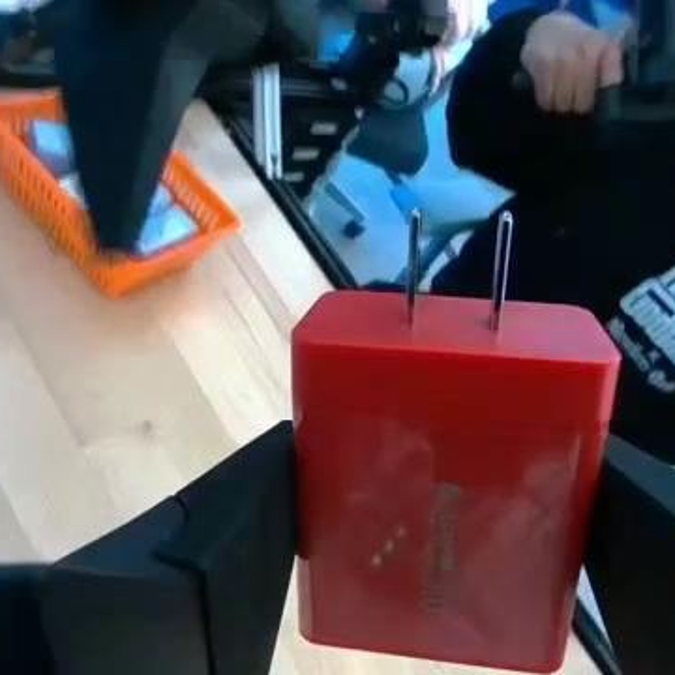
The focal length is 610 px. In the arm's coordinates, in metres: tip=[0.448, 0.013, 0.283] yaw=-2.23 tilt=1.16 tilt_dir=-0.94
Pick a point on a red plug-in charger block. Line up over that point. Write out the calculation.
Red plug-in charger block: pixel (447, 477)
Spot straight below the gripper: (431, 449)
Offset right in the image ~ -0.007 m (measured parallel to the ground, though from here the point appears right of the landing spot)
Offset up in the image ~ -0.014 m
Image right, in the arm's axes = (cos(yaw), sin(yaw)) = (cos(-2.23), sin(-2.23)) = (-0.612, -0.790)
Image up, in the arm's axes = (-sin(yaw), cos(yaw)) = (0.790, -0.612)
Move = offset right * image right + offset up * image up = -0.007 * (-0.612, -0.790) + (-0.014) * (0.790, -0.612) = (-0.007, 0.014) m
Target = tip + move = (0.448, 0.013) + (-0.007, 0.014) = (0.441, 0.027) m
Distance to move = sqrt((-0.007)**2 + 0.014**2) = 0.016 m
Lined up to begin with (within 0.02 m)? 0.016 < 0.02, so yes
